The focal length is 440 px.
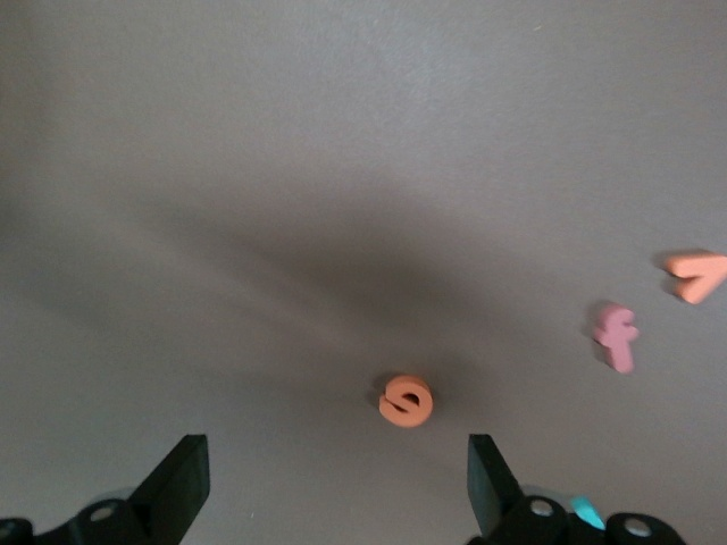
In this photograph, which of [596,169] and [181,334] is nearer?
[596,169]

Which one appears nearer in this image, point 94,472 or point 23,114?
point 23,114

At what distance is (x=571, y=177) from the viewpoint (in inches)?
7.65

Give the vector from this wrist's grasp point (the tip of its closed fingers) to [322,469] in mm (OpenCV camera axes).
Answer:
(-14, 44, 77)

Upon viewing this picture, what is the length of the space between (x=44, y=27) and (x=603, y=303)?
276mm

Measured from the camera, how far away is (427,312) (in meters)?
0.214

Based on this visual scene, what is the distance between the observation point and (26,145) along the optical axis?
0.646ft

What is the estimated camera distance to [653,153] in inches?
7.51

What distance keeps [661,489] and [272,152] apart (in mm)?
271

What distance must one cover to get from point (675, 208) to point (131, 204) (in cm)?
24.9

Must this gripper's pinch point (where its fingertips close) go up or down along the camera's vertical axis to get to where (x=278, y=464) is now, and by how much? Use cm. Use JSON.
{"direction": "down", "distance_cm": 4.1}

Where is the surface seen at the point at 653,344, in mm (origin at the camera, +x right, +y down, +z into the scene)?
(142, 33, 215)

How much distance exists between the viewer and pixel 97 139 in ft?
0.641

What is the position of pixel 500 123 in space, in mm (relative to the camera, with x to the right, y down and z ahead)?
(57, -67, 189)

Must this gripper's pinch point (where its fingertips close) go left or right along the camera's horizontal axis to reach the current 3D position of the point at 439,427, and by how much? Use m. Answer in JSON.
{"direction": "right", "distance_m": 0.048}

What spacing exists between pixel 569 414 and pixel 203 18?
0.831ft

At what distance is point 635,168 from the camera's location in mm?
193

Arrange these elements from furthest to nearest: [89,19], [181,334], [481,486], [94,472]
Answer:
[94,472], [181,334], [89,19], [481,486]

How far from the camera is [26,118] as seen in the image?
194mm

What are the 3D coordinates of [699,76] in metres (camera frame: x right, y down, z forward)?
(0.138, -0.084, 0.182)

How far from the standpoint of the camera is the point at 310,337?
0.219 meters

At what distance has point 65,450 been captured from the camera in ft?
0.797

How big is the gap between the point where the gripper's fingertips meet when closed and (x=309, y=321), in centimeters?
6.9

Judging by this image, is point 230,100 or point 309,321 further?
point 309,321

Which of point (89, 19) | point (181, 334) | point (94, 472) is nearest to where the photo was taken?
point (89, 19)

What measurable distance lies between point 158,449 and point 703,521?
0.306 m

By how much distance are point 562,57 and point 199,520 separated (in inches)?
11.92
